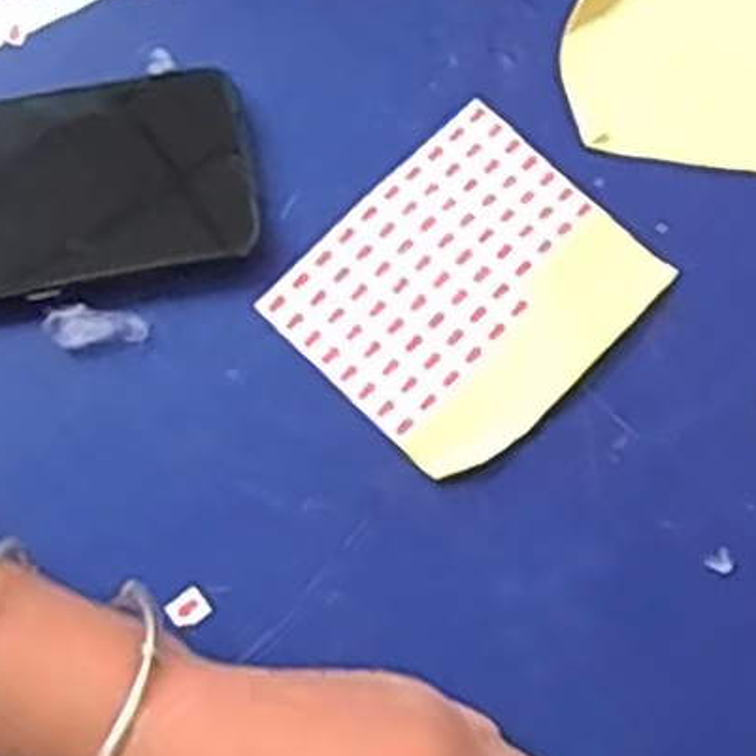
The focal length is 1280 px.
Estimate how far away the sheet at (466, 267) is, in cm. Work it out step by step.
Opposite edges: (570, 180), (353, 406)
Real size ≈ 11.6 cm
Apparent size = √((570 − 353)² + (406 − 180)²) = 313 px
Depth = focal length × real size ÷ apparent size = 1280 × 11.6 ÷ 313 = 47.4 cm
